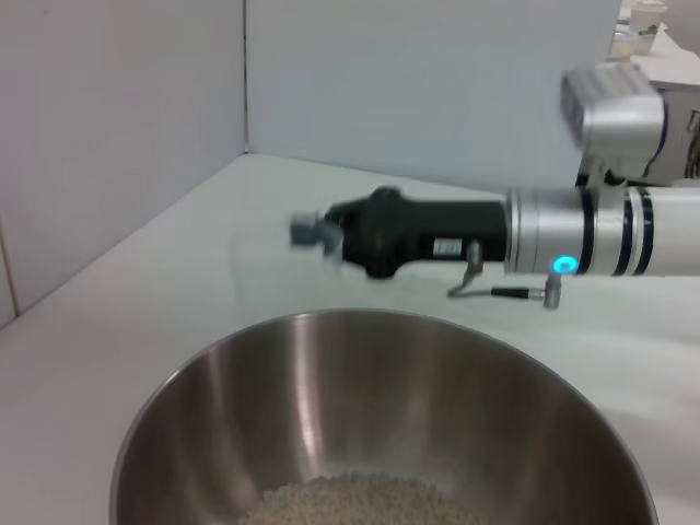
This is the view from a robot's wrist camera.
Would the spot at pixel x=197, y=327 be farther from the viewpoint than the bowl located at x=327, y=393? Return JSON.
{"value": true}

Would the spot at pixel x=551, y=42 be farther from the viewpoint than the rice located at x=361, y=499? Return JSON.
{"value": true}

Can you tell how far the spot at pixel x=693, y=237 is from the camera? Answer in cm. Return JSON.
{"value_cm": 37.6}

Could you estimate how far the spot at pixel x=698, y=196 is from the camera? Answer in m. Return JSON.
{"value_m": 0.381}

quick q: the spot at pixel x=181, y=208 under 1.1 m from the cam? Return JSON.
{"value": true}

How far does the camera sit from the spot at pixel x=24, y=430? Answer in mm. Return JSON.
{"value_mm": 406}

